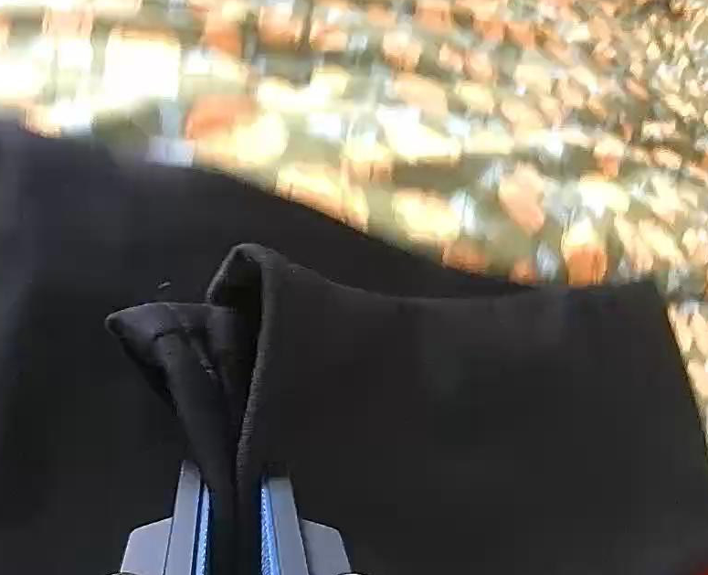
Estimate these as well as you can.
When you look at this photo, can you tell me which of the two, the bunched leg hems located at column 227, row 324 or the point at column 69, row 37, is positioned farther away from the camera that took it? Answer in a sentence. Of the bunched leg hems located at column 227, row 324 and the point at column 69, row 37, the one with the larger depth is the point at column 69, row 37.
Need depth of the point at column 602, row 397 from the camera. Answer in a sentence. The z-distance from the camera to the point at column 602, row 397 is 27 centimeters.
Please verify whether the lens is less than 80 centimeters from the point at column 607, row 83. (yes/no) Yes.
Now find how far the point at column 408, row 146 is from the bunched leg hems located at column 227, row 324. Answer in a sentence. Going straight from the bunched leg hems located at column 227, row 324 to the point at column 408, row 146 covers 24 centimeters.
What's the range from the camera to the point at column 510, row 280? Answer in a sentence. Relative to the camera, the point at column 510, row 280 sits at a depth of 31 centimeters.
